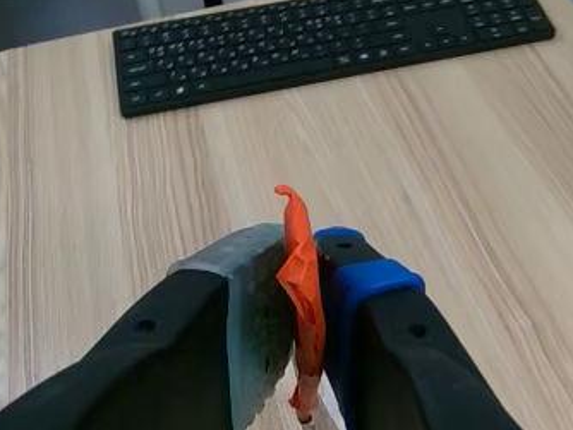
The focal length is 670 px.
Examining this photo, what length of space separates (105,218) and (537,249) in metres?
0.34

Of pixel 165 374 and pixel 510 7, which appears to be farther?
pixel 510 7

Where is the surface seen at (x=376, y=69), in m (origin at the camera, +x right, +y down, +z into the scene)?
(0.086, -0.138, 0.634)

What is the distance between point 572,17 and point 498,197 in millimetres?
267

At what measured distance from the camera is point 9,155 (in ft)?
2.01

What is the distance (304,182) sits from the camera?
555 mm

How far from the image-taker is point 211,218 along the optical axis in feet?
1.77

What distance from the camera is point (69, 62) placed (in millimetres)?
692

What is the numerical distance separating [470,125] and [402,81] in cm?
8.5

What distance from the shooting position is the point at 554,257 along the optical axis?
0.48 m

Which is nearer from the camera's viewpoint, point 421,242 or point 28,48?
point 421,242

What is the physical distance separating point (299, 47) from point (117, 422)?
605mm

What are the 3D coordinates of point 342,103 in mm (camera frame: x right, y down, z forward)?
(51, -101, 613)

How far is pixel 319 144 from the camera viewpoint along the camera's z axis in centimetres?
58.2

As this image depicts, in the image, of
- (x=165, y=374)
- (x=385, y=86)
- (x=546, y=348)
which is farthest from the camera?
(x=385, y=86)

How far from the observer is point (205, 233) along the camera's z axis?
0.53 m

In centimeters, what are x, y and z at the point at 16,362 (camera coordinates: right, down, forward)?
(-18.2, 10.1, 47.5)

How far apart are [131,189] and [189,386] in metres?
0.49

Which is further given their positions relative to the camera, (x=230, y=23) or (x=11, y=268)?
(x=230, y=23)

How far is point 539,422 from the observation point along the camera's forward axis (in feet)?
1.31

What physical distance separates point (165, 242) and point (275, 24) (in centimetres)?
26.9

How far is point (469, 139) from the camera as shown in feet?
1.86

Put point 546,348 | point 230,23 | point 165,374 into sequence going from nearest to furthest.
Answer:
1. point 165,374
2. point 546,348
3. point 230,23
